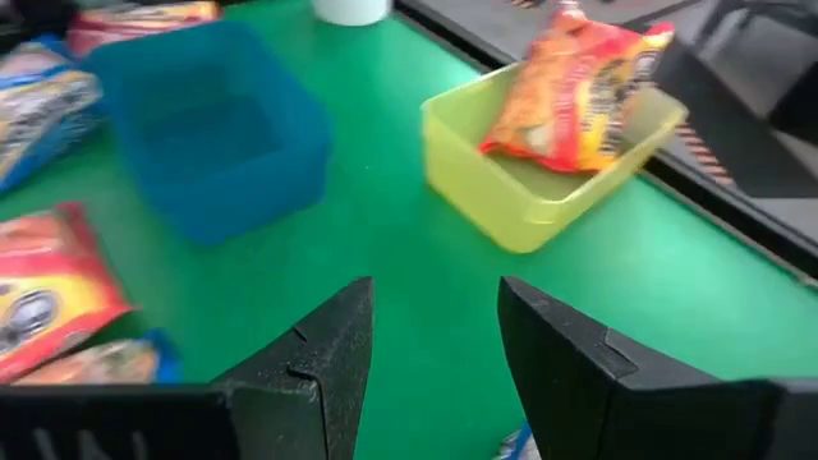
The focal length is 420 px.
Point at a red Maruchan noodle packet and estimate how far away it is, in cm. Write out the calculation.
Position in the image: (557, 127)
Endpoints: (524, 64), (627, 111)
Size in pixels = √((627 − 524)² + (111 − 64)²) = 113 px
Actual size ≈ 9.7 cm
Distance from the camera = focal length × actual size / size in pixels = 420 × 9.7 / 113 = 36.1 cm
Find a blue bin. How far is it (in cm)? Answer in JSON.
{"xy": [220, 122], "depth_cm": 37.9}
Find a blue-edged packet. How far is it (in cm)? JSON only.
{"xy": [49, 91], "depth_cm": 32.9}
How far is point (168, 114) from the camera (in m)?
0.378
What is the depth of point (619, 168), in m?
0.299
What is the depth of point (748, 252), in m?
0.331
